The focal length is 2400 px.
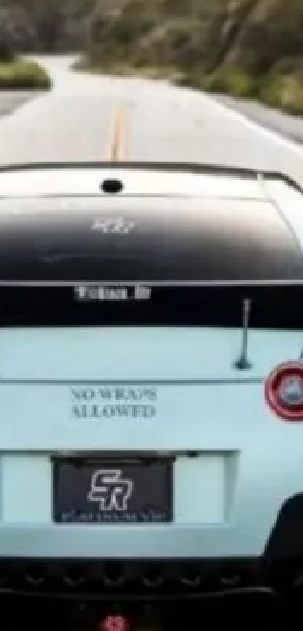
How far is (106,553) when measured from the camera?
629 centimetres

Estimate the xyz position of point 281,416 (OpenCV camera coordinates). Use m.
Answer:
(0.34, 0.27, 6.36)

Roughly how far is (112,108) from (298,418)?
165 ft

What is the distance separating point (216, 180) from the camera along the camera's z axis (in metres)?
8.11

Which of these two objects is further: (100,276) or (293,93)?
(293,93)

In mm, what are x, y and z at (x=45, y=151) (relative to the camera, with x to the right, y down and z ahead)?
(-1505, -2331, 33996)

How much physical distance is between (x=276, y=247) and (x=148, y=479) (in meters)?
1.34

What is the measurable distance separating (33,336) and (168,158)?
24538 mm

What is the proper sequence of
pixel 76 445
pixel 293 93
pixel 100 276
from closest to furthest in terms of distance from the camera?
pixel 76 445
pixel 100 276
pixel 293 93

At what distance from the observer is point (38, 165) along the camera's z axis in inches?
333

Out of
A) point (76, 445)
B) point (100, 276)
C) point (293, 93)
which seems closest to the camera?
point (76, 445)

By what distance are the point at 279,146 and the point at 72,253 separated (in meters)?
30.5

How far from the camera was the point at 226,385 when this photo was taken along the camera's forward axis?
6.36m

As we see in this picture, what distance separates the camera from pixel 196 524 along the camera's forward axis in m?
6.31

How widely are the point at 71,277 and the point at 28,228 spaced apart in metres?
0.28

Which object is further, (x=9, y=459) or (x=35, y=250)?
(x=35, y=250)

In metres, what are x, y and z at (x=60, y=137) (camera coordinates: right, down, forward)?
(-1.46, -2.87, 38.58)

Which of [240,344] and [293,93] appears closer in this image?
[240,344]

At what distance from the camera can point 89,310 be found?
6.52 meters

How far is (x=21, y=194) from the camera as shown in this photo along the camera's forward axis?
7.81m

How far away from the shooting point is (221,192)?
7864 mm

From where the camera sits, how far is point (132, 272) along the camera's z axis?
7386 millimetres

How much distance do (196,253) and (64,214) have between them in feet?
1.68
